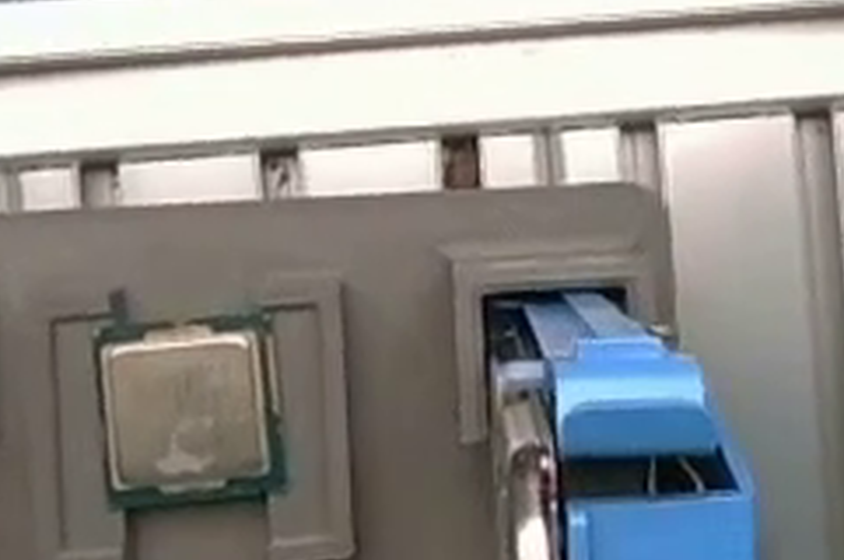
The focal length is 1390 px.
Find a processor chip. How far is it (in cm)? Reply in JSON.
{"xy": [190, 407], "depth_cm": 28.4}
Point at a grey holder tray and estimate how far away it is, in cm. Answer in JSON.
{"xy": [365, 271], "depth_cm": 29.8}
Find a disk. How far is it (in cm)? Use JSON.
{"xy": [649, 551], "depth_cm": 14.8}
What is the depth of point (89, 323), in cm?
28.6
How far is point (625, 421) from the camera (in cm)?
14.3
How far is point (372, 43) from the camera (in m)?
0.31
